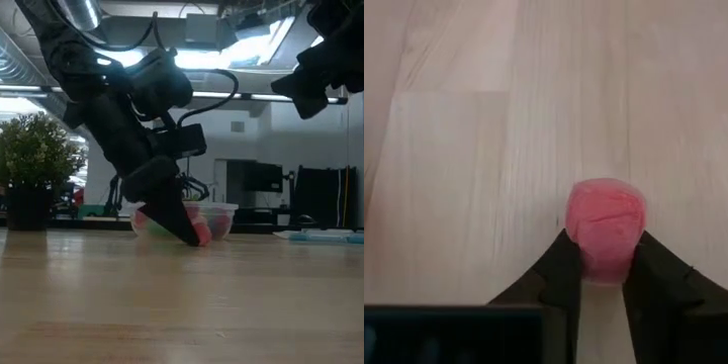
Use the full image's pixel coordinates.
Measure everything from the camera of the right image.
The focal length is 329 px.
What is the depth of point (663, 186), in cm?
11.3
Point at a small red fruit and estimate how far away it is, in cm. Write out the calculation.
Location: (605, 224)
Endpoints: (605, 178), (605, 283)
Span in pixels = 283 - 178 = 105 px
Real span ≈ 2.9 cm
Distance = focal length * real span / span in pixels = 329 * 2.9 / 105 = 9.1 cm
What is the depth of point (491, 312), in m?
0.035
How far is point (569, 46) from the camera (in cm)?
13.0
